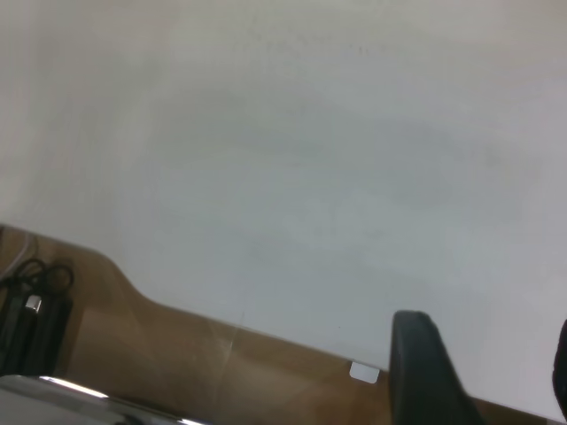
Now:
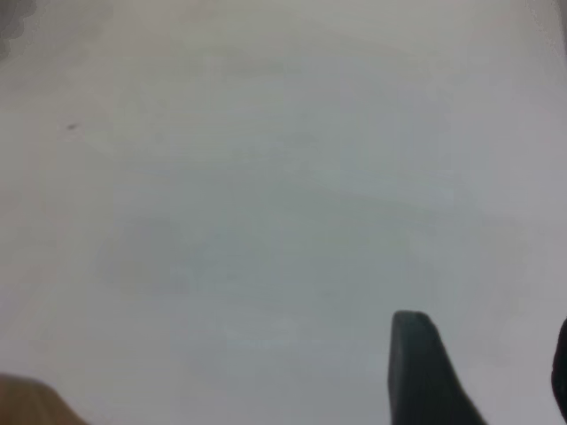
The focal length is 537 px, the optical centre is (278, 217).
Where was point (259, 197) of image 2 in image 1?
[333, 74]
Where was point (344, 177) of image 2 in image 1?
[434, 57]
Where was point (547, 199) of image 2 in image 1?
out of view
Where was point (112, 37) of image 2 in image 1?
out of view
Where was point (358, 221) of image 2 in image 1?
[443, 112]
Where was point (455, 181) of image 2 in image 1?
[565, 71]
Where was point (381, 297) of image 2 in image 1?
[458, 202]
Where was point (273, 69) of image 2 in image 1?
out of view
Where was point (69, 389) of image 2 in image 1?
[129, 264]
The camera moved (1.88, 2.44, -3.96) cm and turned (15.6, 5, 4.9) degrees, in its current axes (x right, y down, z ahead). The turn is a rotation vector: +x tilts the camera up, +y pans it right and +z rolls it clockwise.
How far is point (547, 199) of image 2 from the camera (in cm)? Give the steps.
Match in image 1: out of view, so can't triangulate
Estimated depth ≈ 52.3 cm
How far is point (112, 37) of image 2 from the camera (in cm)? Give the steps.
Match in image 1: out of view, so can't triangulate
Estimated depth ≈ 62.1 cm
